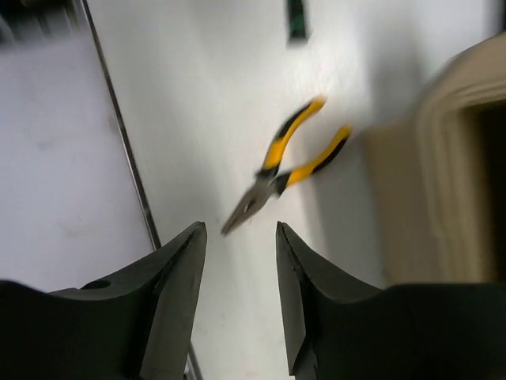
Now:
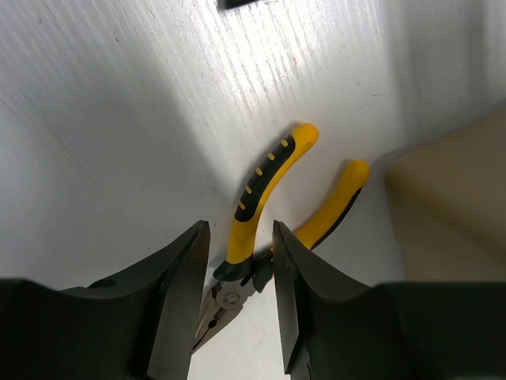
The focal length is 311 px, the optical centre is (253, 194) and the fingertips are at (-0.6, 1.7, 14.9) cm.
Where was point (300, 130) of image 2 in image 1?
[316, 98]
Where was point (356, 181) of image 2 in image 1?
[343, 133]
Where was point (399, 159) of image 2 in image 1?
[371, 131]
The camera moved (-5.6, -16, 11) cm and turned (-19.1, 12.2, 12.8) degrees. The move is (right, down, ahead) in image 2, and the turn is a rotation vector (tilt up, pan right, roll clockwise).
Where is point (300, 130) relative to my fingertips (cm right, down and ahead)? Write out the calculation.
Same point in image 1: (316, 98)
Lens distortion: small
With the camera's turn undone = (316, 98) rotated by (19.1, -12.2, -12.8) degrees = (215, -38)
Shift in y = -38 − 130 = -168 px
Pixels from centre = -38 − 194 = -232 px
Depth = (focal length × move down − pixels from centre × move ahead) ÷ shift = (311 × (-16) − (-232) × 11) ÷ (-168) = (-4976 − (-2552)) ÷ (-168) = -2424 ÷ (-168) = 14.4 cm
Right of the camera = (x − centre x) × depth ÷ focal length = (300 − 253) × 14.4 ÷ 311 = 2.2 cm
Down from the camera = (y − centre y) × depth ÷ focal length = (130 − 194) × 14.4 ÷ 311 = -3.0 cm
From the fingertips = (right, down, depth) − fingertips = (2.2, -3.0, 14.4) − (-0.6, 1.7, 14.9) = (2.8, -4.7, -0.5) cm
Is that point where the fingertips would close? no
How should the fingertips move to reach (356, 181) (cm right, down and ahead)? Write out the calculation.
Same point in image 1: (343, 133)
Lens distortion: small
With the camera's turn undone = (343, 133) rotated by (19.1, -12.2, -12.8) degrees = (252, 4)
Shift in y = 4 − 181 = -177 px
Pixels from centre = 4 − 194 = -190 px
Depth = (focal length × move down − pixels from centre × move ahead) ÷ shift = (311 × (-16) − (-190) × 11) ÷ (-177) = (-4976 − (-2090)) ÷ (-177) = -2886 ÷ (-177) = 16.3 cm
Right of the camera = (x − centre x) × depth ÷ focal length = (356 − 253) × 16.3 ÷ 311 = 5.4 cm
Down from the camera = (y − centre y) × depth ÷ focal length = (181 − 194) × 16.3 ÷ 311 = -0.7 cm
From the fingertips = (right, down, depth) − fingertips = (5.4, -0.7, 16.3) − (-0.6, 1.7, 14.9) = (6.0, -2.4, 1.4) cm
Is that point where the fingertips would close? no
